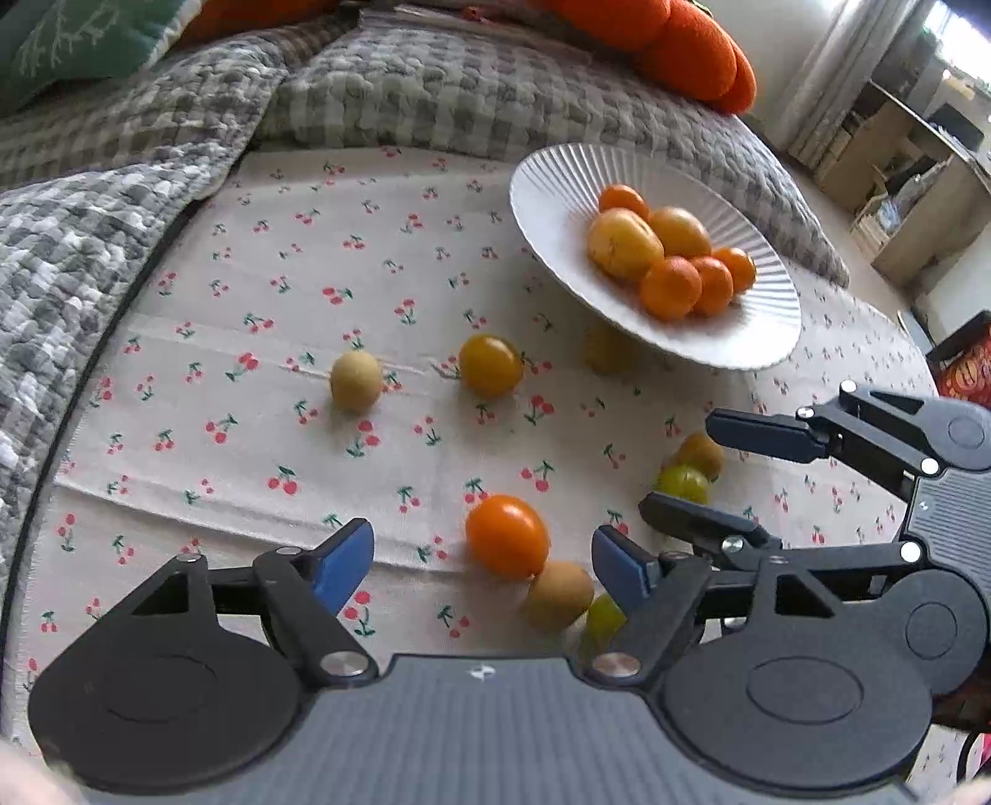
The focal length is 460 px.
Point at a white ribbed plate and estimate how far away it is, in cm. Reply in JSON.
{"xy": [555, 186], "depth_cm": 27.7}
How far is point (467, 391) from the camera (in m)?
0.23
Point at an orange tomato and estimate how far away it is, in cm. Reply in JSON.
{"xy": [503, 529], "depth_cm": 17.1}
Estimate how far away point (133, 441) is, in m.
0.18
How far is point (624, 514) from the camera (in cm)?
21.0
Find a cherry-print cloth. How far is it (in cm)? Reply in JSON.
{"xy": [211, 443], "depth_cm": 18.8}
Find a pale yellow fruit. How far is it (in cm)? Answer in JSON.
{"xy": [624, 247], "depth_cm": 24.4}
